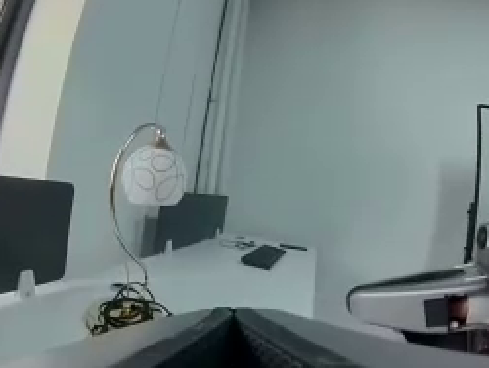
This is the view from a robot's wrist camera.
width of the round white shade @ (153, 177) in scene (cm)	12.0
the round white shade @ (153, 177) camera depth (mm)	534
